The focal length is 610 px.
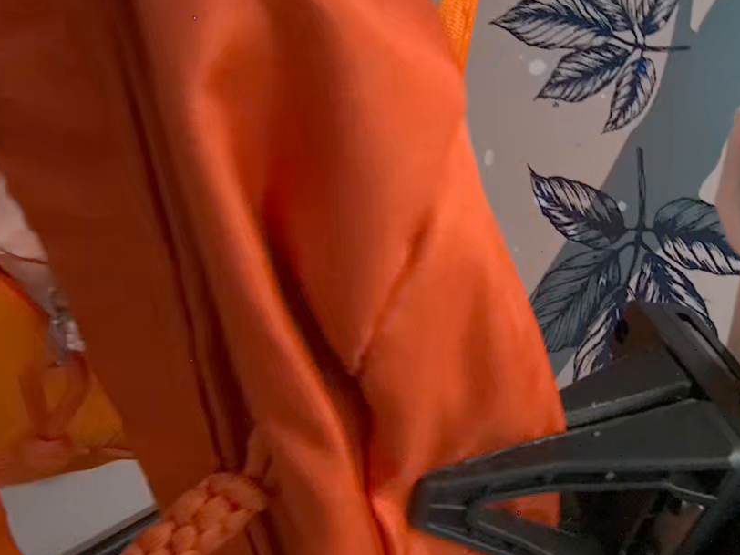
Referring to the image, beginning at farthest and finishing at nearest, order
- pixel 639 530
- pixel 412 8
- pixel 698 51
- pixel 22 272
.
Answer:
pixel 698 51 > pixel 22 272 > pixel 639 530 > pixel 412 8

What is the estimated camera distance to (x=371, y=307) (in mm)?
124

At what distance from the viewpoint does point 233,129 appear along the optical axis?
0.395ft

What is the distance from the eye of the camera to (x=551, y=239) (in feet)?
2.293

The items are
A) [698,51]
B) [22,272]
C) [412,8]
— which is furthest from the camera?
[698,51]

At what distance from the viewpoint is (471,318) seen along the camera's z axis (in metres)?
0.132

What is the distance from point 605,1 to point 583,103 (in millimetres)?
93

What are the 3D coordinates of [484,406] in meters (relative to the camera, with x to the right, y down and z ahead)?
(0.027, 0.028, 0.139)

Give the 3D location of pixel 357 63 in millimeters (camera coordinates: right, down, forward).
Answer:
(-1, -33, 111)

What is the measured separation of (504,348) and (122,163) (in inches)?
3.31

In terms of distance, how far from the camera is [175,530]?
15.3 centimetres

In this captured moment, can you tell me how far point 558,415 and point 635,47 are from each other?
578 mm

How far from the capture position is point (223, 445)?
6.15 inches

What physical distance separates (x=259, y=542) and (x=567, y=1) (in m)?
0.645

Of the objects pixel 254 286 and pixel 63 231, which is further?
pixel 63 231

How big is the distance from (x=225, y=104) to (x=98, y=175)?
0.041 m

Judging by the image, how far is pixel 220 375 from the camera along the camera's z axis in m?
0.149

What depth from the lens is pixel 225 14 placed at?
0.369 ft

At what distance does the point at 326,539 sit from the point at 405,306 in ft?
0.183

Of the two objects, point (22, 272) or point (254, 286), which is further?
point (22, 272)

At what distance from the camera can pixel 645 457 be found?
131mm

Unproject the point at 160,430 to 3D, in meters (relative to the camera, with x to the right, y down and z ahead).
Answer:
(-0.049, 0.036, 0.164)
